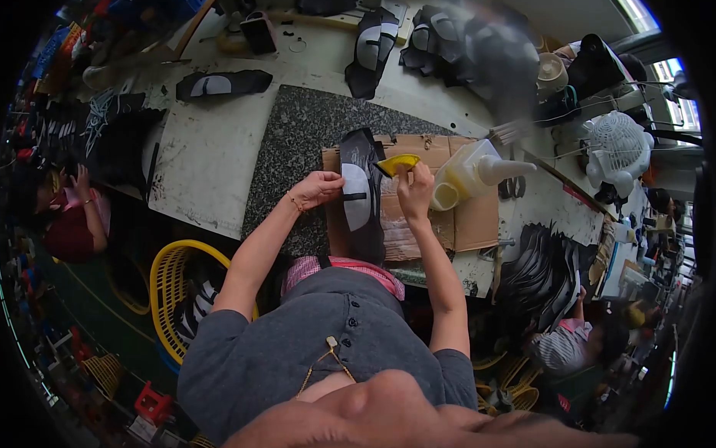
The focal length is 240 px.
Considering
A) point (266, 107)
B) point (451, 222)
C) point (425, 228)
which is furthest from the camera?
point (451, 222)

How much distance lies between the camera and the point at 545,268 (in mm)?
526

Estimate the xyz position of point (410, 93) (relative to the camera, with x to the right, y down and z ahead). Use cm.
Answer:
(14.3, -34.6, 55.0)

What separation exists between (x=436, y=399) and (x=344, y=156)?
1.573 feet

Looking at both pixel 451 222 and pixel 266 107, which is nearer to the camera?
pixel 266 107

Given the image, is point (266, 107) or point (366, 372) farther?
point (266, 107)

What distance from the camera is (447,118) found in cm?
56.8

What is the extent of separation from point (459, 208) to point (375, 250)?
252 mm

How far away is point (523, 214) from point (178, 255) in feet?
3.723

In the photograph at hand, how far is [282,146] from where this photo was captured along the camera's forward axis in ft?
1.719

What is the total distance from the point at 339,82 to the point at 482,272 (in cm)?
67.2

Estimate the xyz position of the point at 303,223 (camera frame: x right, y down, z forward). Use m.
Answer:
(-0.131, -0.002, 0.563)

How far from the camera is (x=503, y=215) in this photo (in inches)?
24.11

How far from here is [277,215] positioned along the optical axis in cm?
41.9

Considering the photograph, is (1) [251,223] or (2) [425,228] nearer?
(2) [425,228]

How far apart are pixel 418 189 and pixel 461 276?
0.355 meters

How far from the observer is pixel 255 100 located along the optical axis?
49.3 centimetres

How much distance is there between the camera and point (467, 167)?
1.542 feet

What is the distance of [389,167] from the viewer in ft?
1.578

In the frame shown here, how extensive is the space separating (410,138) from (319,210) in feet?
0.933

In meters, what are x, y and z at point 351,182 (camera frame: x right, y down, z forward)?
(-0.014, -0.087, 0.490)

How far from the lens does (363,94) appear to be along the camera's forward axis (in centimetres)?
51.5

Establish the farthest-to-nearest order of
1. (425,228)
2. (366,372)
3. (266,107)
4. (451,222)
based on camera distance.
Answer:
(451,222)
(266,107)
(425,228)
(366,372)
